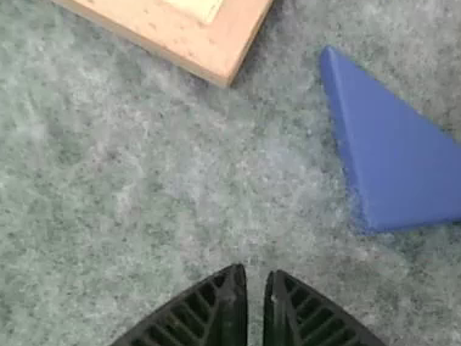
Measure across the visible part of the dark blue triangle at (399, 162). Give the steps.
Actual span: about 3.2 cm
Edges: (357, 218), (431, 121)
Span in the image = sqrt((431 - 357)^2 + (218 - 121)^2) = 122 px
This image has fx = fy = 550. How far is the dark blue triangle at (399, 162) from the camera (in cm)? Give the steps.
Depth = focal length * actual span / span in the image = 550 * 3.2 / 122 = 14.4 cm
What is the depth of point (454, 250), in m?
0.150
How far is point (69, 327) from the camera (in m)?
0.133
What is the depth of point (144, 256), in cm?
13.7
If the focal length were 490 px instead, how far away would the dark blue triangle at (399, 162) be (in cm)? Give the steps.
Depth = focal length * actual span / span in the image = 490 * 3.2 / 122 = 12.9 cm
